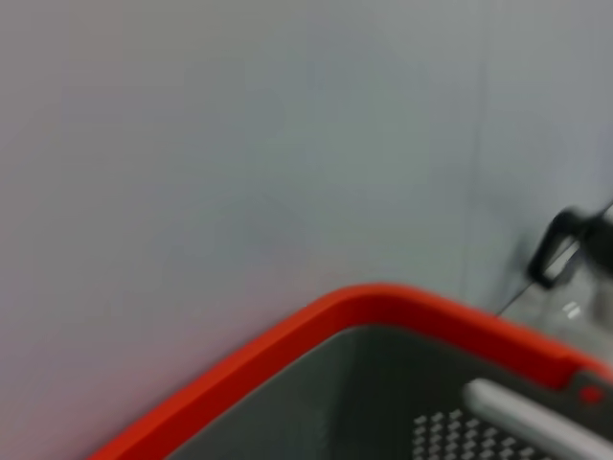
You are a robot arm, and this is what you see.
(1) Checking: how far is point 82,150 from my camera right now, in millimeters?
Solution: Somewhere near 211 mm.
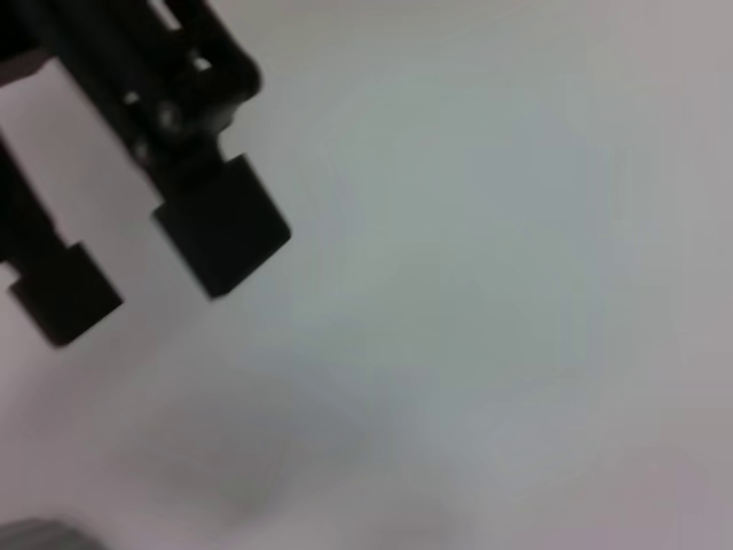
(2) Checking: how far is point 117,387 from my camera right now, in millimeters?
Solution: Somewhere near 280 mm.
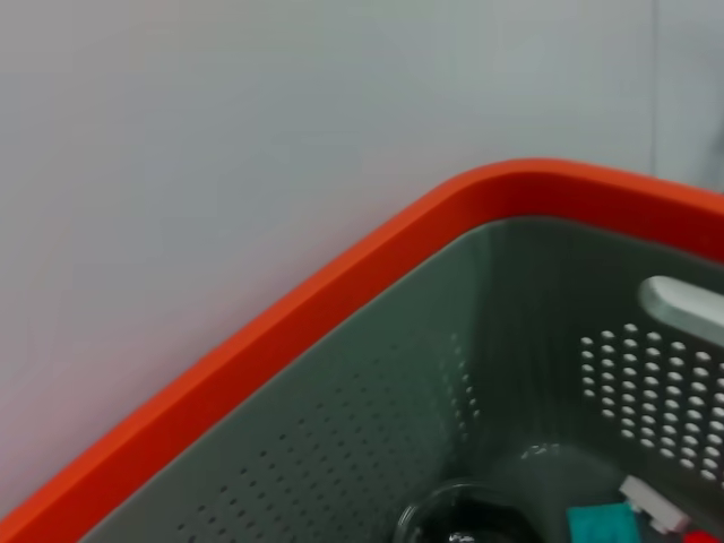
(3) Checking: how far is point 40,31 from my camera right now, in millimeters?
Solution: Somewhere near 192 mm.
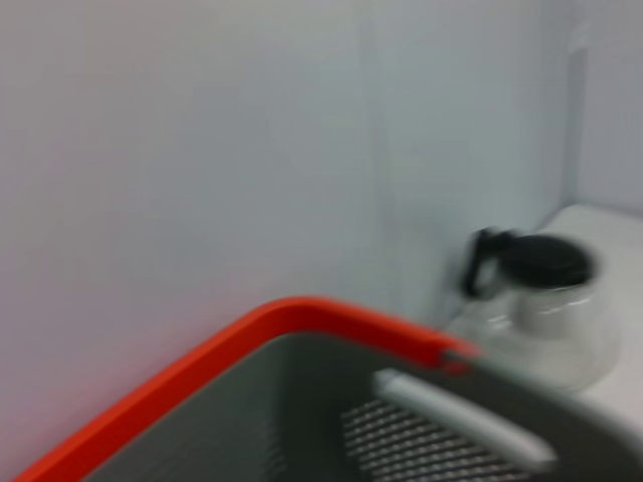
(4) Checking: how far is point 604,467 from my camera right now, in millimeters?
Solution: Somewhere near 310 mm.
